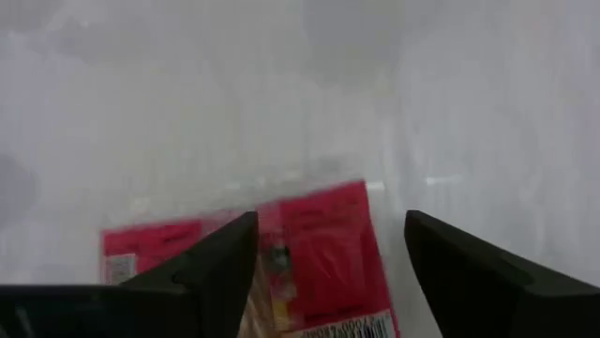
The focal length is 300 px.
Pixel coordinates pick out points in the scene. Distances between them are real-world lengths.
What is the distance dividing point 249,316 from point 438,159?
98 mm

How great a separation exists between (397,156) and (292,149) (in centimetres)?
4.6

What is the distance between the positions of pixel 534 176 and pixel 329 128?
8.6 cm

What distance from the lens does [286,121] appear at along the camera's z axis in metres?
0.138

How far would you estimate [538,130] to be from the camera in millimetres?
126

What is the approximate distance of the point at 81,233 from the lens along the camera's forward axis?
0.439 feet

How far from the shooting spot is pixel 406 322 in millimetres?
113

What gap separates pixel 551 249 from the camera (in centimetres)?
11.4

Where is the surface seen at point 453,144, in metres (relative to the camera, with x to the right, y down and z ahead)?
(0.064, -0.011, 0.128)

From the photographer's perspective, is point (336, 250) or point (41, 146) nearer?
point (336, 250)

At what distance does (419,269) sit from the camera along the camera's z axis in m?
0.094

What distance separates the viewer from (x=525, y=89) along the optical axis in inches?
5.15

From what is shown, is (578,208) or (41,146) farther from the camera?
(41,146)

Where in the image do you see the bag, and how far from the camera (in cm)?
(319,245), 11.3 cm

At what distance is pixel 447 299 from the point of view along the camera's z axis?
0.262ft

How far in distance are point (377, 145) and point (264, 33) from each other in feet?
0.262

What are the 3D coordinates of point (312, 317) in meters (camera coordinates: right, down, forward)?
(0.004, 0.052, 0.107)

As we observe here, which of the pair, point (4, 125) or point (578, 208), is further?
point (4, 125)
